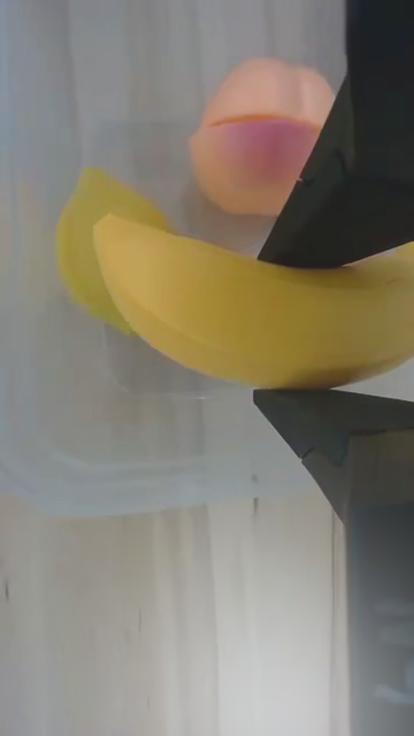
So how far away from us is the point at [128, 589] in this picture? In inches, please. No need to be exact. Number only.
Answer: 6
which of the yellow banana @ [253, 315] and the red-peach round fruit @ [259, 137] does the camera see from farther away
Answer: red-peach round fruit
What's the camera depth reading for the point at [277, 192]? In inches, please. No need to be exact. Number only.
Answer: 5
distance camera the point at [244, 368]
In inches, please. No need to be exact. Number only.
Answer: 3
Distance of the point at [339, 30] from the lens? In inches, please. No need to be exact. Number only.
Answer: 7
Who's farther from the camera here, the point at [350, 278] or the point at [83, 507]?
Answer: point at [83, 507]
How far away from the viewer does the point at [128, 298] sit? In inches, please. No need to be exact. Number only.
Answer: 3
